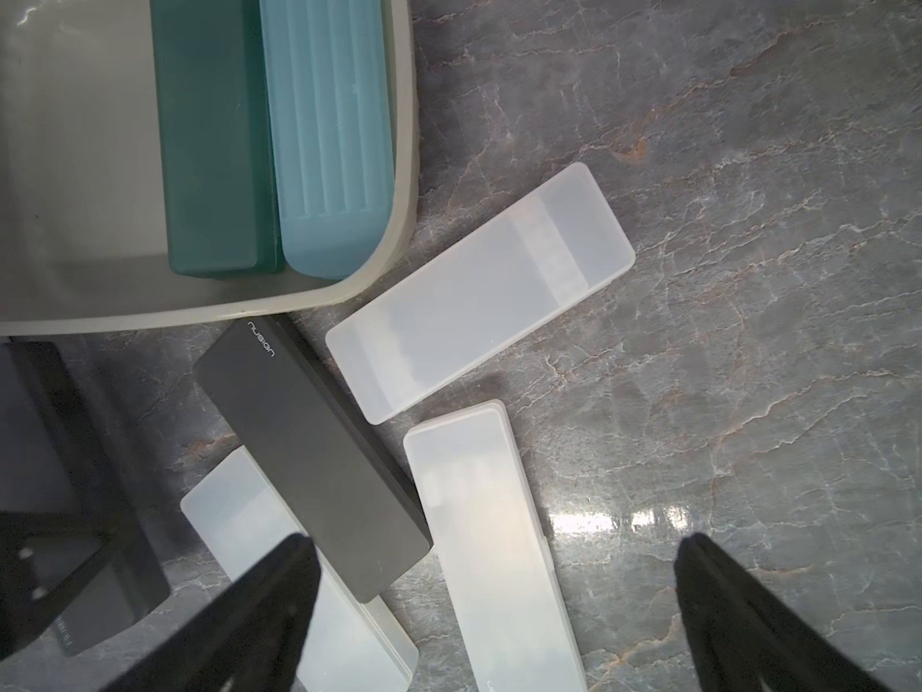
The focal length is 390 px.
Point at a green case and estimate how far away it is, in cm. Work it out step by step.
Position in the image: (209, 61)
Opposite edges: (161, 141), (270, 133)
Span in the image = √((270 − 161)² + (141 − 133)²) = 109 px
True span ≈ 7.1 cm
Depth = focal length × true span / span in the image = 390 × 7.1 / 109 = 25.4 cm
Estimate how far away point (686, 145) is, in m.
0.243
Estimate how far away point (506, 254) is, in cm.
23.6
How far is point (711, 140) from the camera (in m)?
0.241
